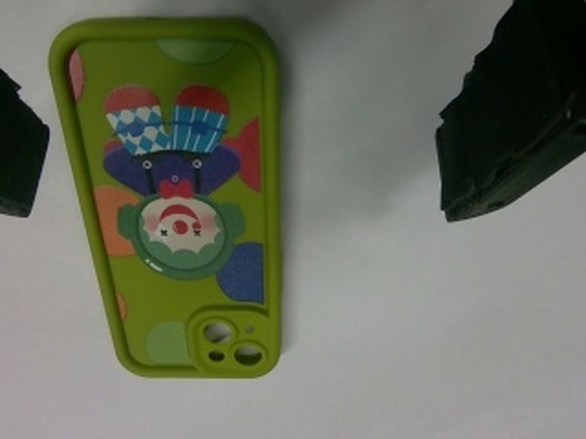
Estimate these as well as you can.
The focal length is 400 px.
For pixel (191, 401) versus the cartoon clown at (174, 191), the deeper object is pixel (191, 401).
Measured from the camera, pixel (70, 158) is 14.0 centimetres away.
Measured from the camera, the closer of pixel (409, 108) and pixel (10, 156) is pixel (10, 156).
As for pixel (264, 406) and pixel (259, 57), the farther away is pixel (264, 406).
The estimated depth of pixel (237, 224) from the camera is 15.3 centimetres.
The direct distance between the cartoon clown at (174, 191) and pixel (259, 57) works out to 5.7 centimetres.
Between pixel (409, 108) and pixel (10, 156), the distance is 12.5 centimetres.
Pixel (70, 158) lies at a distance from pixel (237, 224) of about 6.5 centimetres.
